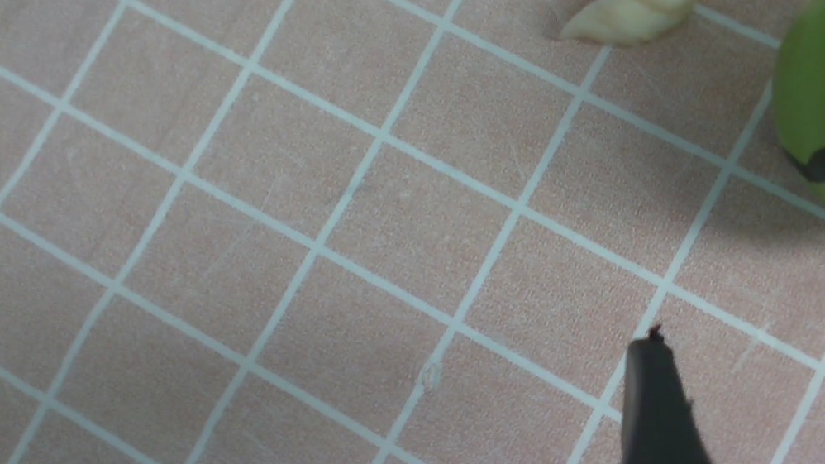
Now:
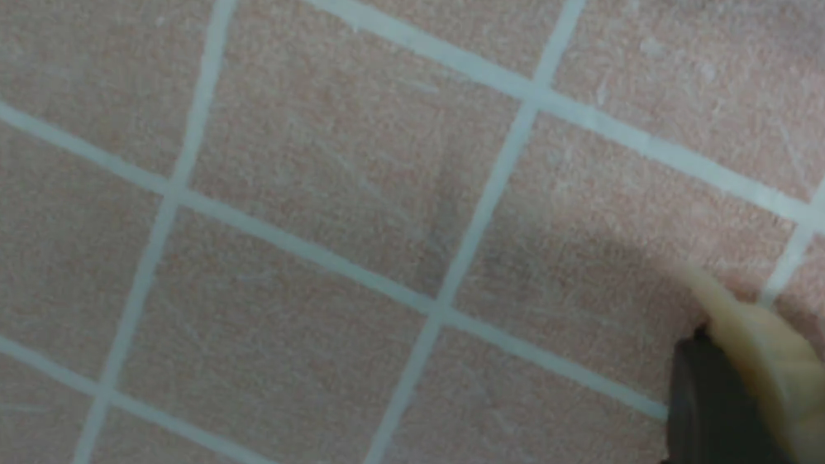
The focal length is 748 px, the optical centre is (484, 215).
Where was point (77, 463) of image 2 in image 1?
out of view
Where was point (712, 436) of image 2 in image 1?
on the gripper
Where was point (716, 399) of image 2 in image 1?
on the gripper
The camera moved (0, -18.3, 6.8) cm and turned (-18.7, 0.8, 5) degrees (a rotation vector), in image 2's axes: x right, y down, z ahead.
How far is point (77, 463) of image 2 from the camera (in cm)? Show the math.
In image 1: out of view, so can't triangulate
Depth by eye: about 13.7 cm
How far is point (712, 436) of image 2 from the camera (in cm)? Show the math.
In image 1: it moves with the camera, so can't triangulate
Depth by eye: about 8.7 cm
